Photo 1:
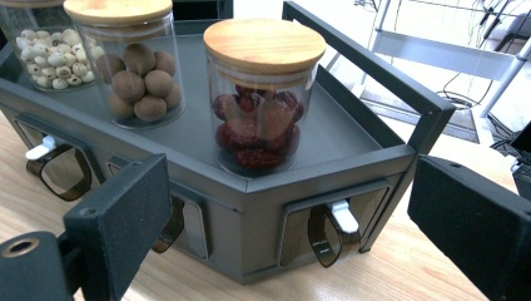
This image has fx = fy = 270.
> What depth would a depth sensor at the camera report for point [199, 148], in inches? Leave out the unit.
7.3
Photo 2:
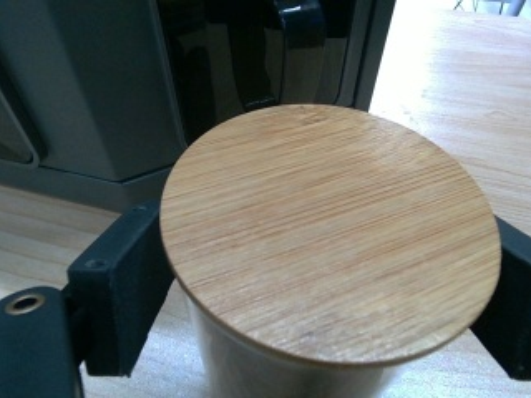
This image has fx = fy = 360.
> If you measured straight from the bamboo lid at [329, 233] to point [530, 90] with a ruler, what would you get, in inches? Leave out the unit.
9.9
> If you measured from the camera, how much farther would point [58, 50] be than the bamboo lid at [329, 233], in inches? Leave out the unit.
1.4
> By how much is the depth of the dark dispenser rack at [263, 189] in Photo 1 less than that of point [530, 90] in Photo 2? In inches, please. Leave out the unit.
3.5
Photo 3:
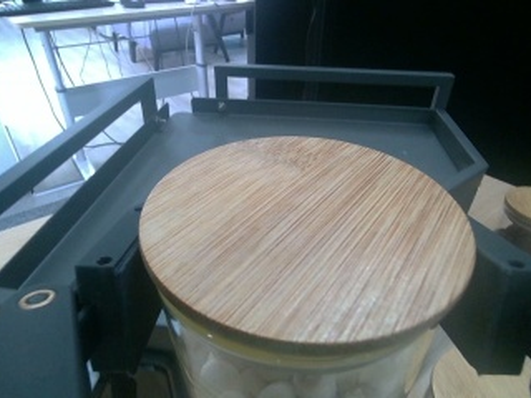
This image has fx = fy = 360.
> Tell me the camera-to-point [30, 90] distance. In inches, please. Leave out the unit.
117.0
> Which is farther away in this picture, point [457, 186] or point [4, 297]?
point [457, 186]
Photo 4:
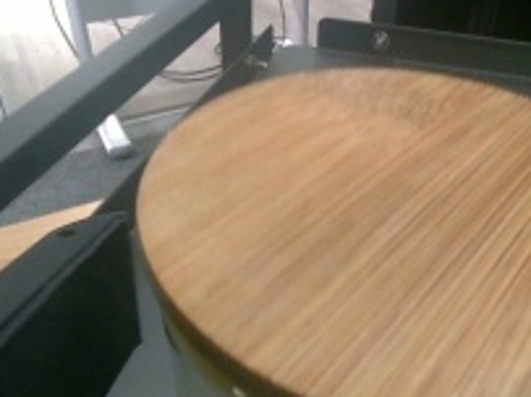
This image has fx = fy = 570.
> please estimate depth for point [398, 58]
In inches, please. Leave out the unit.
10.3
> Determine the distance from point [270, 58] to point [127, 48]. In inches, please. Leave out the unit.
4.3
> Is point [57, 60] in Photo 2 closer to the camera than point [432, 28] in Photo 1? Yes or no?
yes
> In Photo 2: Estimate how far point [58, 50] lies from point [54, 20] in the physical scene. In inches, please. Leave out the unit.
0.3
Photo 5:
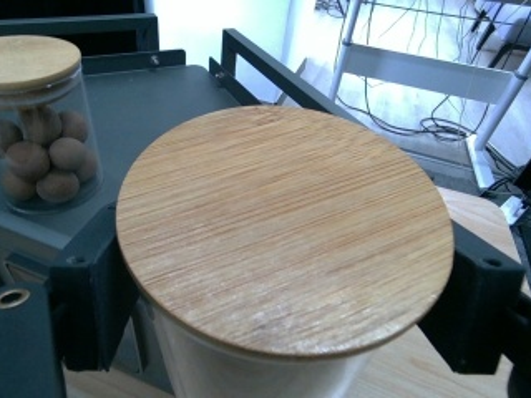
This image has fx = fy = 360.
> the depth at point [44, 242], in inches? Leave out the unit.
6.0
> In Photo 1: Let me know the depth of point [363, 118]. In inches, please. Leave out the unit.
8.4
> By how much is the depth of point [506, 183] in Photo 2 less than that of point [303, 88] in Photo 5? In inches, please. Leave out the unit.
2.9
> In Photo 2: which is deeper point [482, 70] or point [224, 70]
point [482, 70]
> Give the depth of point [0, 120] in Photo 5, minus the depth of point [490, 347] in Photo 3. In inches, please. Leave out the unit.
3.1
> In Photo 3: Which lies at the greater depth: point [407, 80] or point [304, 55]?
point [304, 55]
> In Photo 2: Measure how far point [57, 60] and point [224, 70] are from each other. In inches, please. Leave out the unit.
1.8
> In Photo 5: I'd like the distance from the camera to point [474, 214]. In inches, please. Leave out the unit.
16.2
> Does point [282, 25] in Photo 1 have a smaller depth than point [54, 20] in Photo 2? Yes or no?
no
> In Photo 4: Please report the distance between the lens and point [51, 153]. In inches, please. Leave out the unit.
5.0
